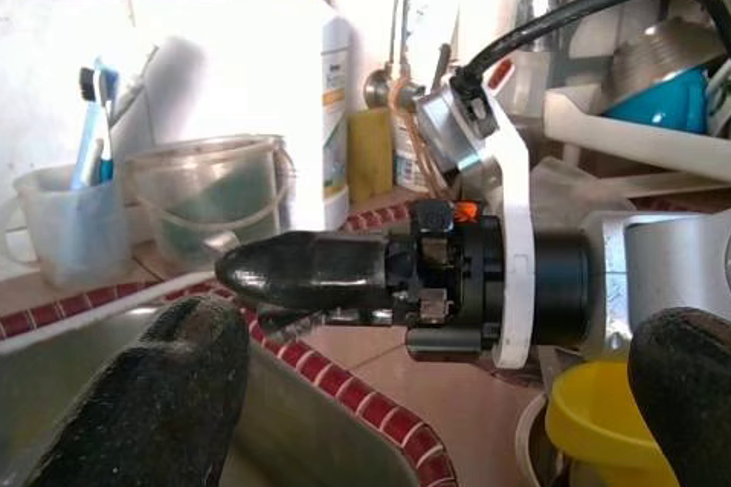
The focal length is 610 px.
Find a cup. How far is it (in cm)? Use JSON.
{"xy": [77, 226], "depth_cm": 43.0}
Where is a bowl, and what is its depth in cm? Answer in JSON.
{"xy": [673, 46], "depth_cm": 72.7}
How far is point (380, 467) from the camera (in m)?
0.340
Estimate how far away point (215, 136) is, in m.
0.543
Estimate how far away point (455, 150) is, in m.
0.235
